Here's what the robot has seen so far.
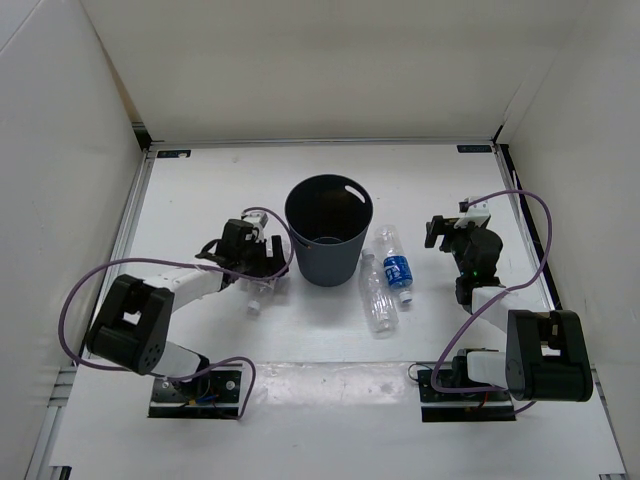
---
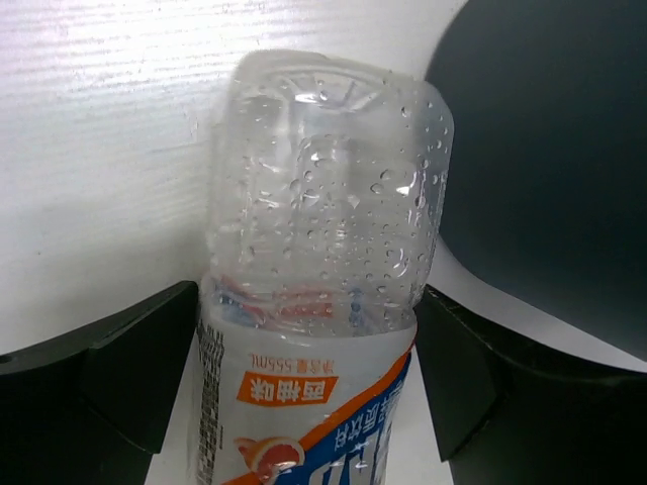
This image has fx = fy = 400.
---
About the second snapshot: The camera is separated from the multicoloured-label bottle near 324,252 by thirteen centimetres.
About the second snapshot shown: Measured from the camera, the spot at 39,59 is twelve centimetres away.
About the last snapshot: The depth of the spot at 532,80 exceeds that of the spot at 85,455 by three centimetres.
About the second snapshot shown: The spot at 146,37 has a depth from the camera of thirteen centimetres.
